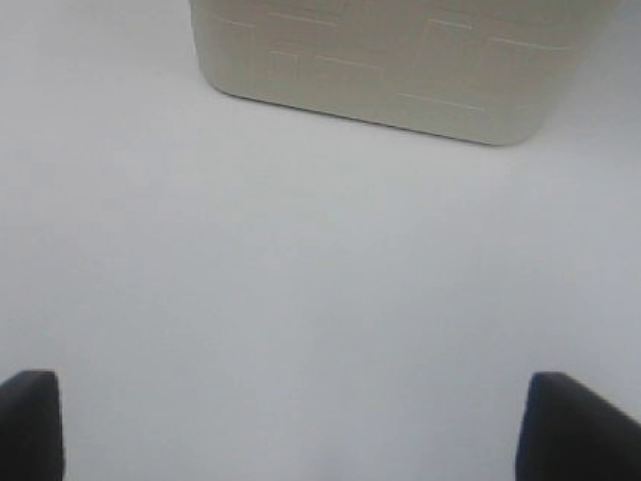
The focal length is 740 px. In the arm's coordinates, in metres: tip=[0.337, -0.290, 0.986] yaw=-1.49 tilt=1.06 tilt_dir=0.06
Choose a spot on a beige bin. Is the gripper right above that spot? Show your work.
Beige bin: pixel (424, 6)
Going straight down, the gripper lands: below the picture
Offset right in the picture ≈ 0.060 m
Offset up in the picture ≈ 0.214 m
Picture right, in the arm's axes = (cos(yaw), sin(yaw)) = (cos(-1.49), sin(-1.49)) = (0.081, -0.997)
Picture up, in the arm's axes = (-sin(yaw), cos(yaw)) = (0.997, 0.081)
Move = offset right × picture right + offset up × picture up = 0.060 × (0.081, -0.997) + 0.214 × (0.997, 0.081) = (0.218, -0.042) m
New position = tip + move = (0.337, -0.290) + (0.218, -0.042) = (0.555, -0.332) m
Distance to move = √(0.218² + (-0.042)²) = 0.222 m
Lined up (within 0.02 m)? 0.222 ≥ 0.02, so no
